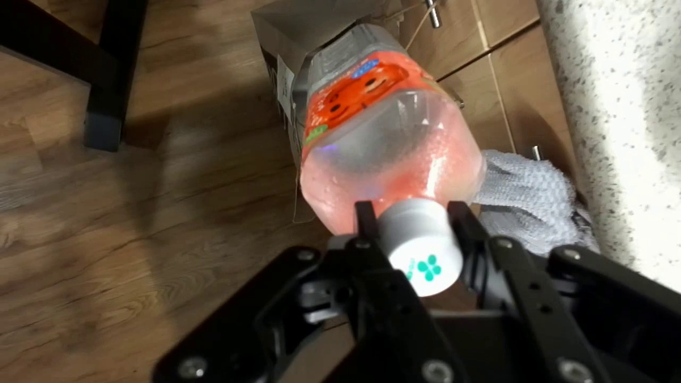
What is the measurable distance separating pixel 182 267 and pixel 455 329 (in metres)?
1.083

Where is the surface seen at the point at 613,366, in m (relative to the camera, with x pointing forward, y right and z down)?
(0.081, 0.056, 0.036)

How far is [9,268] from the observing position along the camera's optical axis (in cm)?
99.7

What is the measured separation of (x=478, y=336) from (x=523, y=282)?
0.83 inches

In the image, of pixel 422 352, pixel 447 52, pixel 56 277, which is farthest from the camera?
pixel 56 277

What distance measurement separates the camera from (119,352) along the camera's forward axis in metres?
1.047

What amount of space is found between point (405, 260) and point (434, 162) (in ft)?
0.174

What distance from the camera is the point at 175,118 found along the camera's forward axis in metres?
1.030

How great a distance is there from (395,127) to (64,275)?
3.764ft

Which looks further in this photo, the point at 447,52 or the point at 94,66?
the point at 94,66

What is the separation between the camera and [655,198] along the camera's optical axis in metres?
0.297

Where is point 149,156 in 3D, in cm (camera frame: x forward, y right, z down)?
(102.6, -51.0, -9.5)

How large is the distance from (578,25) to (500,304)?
0.263m

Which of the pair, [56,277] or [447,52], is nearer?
[447,52]

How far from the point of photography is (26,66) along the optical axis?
0.970m

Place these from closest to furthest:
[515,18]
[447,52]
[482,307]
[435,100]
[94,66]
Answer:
[482,307], [435,100], [515,18], [447,52], [94,66]

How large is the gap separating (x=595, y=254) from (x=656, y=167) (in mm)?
242

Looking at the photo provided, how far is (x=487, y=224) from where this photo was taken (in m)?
0.451

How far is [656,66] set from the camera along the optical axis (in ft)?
0.956

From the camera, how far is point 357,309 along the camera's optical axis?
10.3 cm

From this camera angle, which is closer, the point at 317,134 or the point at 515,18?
the point at 317,134

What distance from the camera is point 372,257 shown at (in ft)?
0.392

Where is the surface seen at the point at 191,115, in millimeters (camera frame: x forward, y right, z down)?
(1036, -403, -205)
